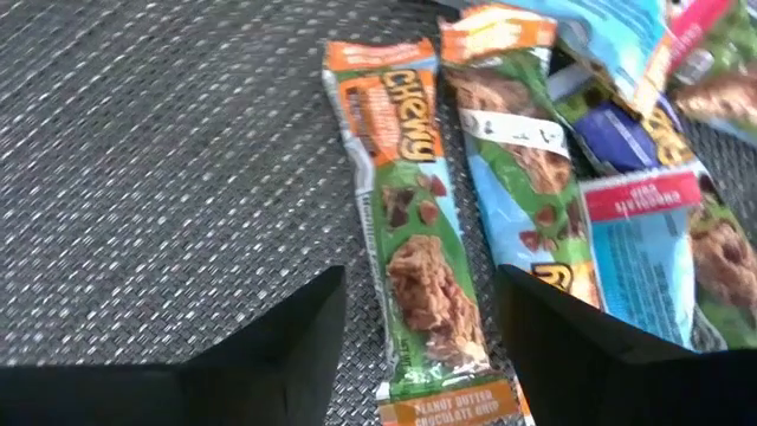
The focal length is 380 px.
How far is the fingertip position from the orange-and-green bar seen at (413,256), in mm? -> 14
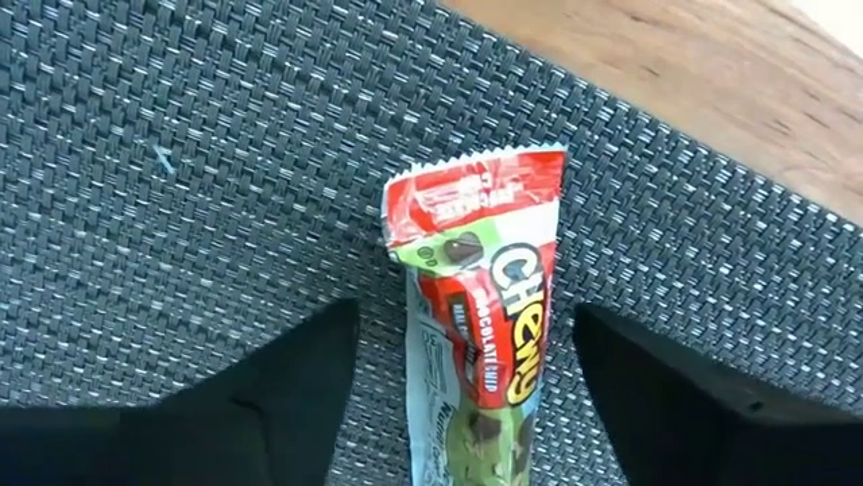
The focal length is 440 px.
How far is the fingertip position from the granola bar seen at (480,324), in mm? -> 31
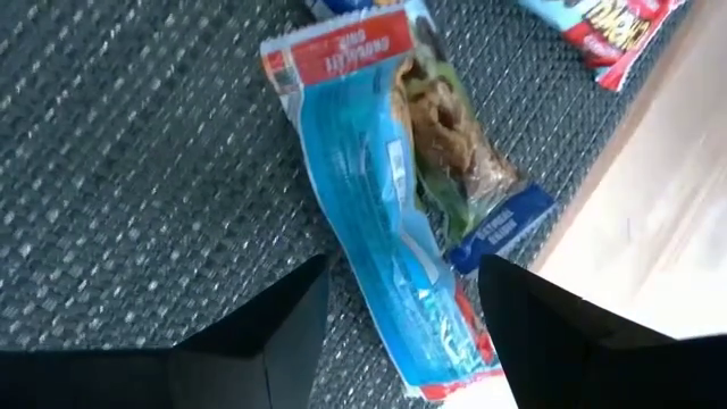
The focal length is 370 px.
How far is the fingertip position from the light blue bar seen at (364,194), in mm? -> 25
